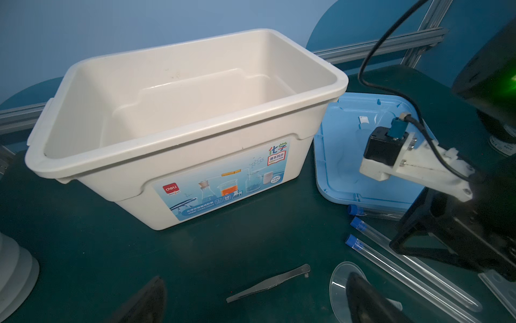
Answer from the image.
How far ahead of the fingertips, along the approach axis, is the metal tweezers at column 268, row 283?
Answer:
0.10 meters.
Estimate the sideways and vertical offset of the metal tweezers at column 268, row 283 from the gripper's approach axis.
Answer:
Right 0.02 meters and down 0.13 meters.
